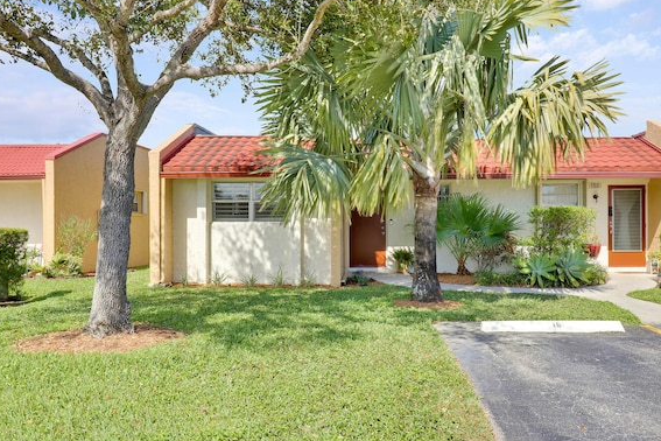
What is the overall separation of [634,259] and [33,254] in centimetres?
1619

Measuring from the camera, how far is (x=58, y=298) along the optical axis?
33.0 ft

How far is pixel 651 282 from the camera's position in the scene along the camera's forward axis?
11.3m

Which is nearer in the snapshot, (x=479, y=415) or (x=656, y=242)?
(x=479, y=415)

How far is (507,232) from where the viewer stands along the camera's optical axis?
481 inches

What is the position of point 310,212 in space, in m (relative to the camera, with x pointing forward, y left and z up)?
(7.97, 0.33, 0.13)

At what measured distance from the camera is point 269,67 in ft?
21.9

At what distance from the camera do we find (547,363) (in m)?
5.32

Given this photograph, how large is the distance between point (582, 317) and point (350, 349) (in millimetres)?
4184

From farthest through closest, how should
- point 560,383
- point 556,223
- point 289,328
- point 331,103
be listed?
point 556,223 > point 331,103 > point 289,328 > point 560,383

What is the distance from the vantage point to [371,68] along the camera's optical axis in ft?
23.7

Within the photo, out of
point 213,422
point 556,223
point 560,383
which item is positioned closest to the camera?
point 213,422

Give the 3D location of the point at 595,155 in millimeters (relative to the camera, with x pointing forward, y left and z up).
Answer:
(12962, -7358, 1798)

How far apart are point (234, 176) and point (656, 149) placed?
11.7 metres

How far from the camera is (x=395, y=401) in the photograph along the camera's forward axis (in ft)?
13.4

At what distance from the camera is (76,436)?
3583 mm

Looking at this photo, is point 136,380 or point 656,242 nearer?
point 136,380

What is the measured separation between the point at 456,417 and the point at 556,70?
653 cm

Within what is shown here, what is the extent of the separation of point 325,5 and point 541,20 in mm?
4035

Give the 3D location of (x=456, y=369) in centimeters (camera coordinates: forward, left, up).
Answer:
(499, -133, -157)

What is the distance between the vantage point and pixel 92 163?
1607cm

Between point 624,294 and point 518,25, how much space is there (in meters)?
6.06

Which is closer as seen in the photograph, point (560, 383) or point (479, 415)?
point (479, 415)
